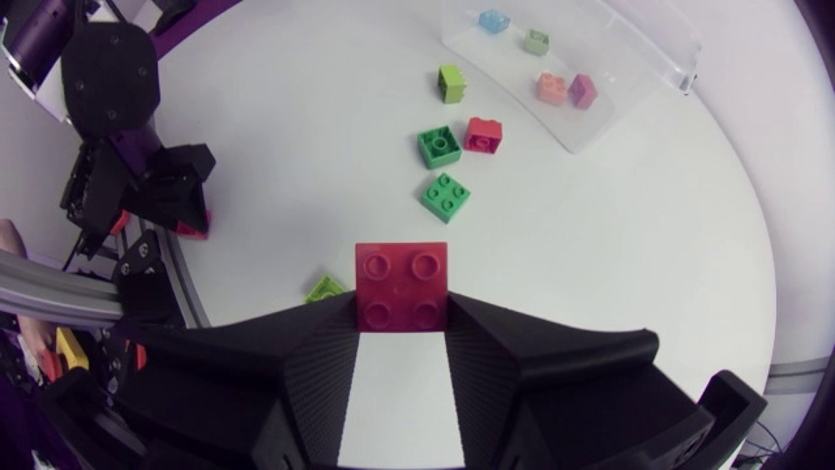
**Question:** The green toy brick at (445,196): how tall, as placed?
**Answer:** About 2.3 cm

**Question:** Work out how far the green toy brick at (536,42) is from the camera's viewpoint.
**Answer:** About 21.8 cm

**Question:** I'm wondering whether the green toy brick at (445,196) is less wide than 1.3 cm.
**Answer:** Nope

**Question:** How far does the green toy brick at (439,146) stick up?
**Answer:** About 2.4 cm

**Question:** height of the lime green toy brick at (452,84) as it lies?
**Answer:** About 3.1 cm

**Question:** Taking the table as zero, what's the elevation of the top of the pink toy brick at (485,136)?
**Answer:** About 3.2 cm

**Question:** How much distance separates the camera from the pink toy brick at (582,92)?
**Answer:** About 21.6 cm

